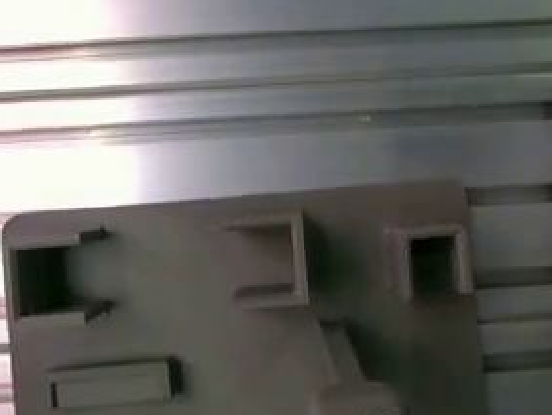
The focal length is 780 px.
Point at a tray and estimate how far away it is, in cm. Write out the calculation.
Location: (207, 335)
Edge pixels: (15, 399), (483, 359)
Size in the image = sqrt((483 - 15)^2 + (399 - 359)^2) = 470 px
Physical size: about 21.8 cm
Depth = focal length * physical size / size in the image = 780 * 21.8 / 470 = 36.2 cm
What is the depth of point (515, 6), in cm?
37.5
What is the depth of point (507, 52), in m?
0.38
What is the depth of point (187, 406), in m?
0.36
